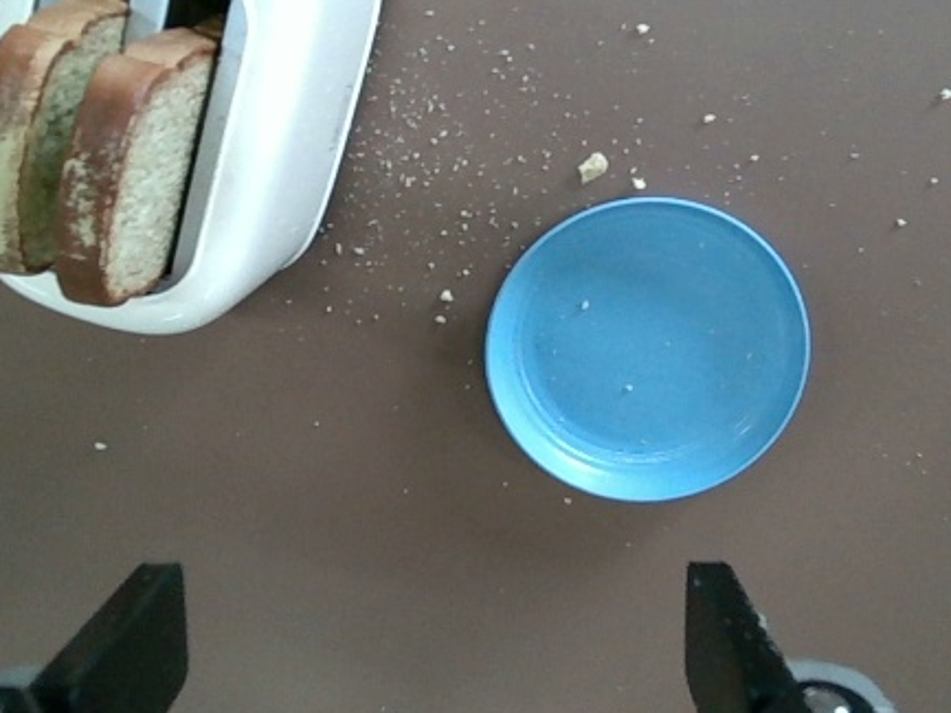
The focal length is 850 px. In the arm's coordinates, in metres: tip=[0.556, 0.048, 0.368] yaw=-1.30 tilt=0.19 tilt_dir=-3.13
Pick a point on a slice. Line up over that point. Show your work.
Slice: at (141, 112)
Spot straight below the gripper: (504, 200)
Gap right in the picture ≈ -0.118 m
Gap up in the picture ≈ 0.077 m
Picture right, in the arm's axes = (cos(yaw), sin(yaw)) = (cos(-1.30), sin(-1.30)) = (0.267, -0.964)
Picture up, in the arm's axes = (-sin(yaw), cos(yaw)) = (0.964, 0.267)
Move = gap right · picture right + gap up · picture up = -0.118 · (0.267, -0.964) + 0.077 · (0.964, 0.267) = (0.043, 0.134) m
New position = tip + move = (0.556, 0.048) + (0.043, 0.134) = (0.599, 0.182) m
Distance to move = √(0.043² + 0.134²) = 0.141 m
Lined up before moving (within 0.02 m)? 0.141 ≥ 0.02, so no
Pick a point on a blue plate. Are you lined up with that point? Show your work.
Blue plate: at (649, 338)
Spot straight below the gripper: (504, 200)
Gap right in the picture ≈ 0.090 m
Gap up in the picture ≈ -0.087 m
Picture right, in the arm's axes = (cos(yaw), sin(yaw)) = (cos(-1.30), sin(-1.30)) = (0.267, -0.964)
Picture up, in the arm's axes = (-sin(yaw), cos(yaw)) = (0.964, 0.267)
Move = gap right · picture right + gap up · picture up = 0.090 · (0.267, -0.964) + (-0.087) · (0.964, 0.267) = (-0.060, -0.110) m
New position = tip + move = (0.556, 0.048) + (-0.060, -0.110) = (0.496, -0.062) m
Distance to move = √((-0.060)² + (-0.110)²) = 0.125 m
Lined up (within 0.02 m)? 0.125 ≥ 0.02, so no
